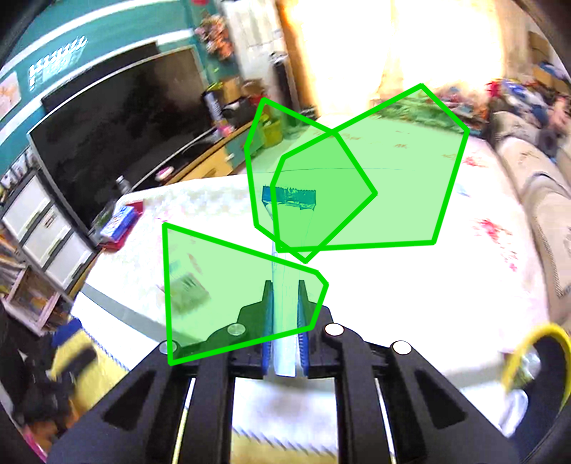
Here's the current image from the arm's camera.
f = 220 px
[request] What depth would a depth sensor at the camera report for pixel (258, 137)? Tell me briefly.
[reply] Estimated at 193.9 centimeters.
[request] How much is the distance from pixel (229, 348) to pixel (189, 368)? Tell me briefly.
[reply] Straight line: 1.8 centimeters.
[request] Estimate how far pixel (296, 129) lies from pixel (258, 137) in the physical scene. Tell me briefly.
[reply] About 52.1 centimeters apart.
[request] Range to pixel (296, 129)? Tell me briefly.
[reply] Pixel (296, 129) sits about 221.0 centimeters away.
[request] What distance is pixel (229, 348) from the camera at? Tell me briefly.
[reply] Somewhere near 6.9 centimeters.
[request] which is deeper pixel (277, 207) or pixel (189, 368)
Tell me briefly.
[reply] My answer is pixel (277, 207).
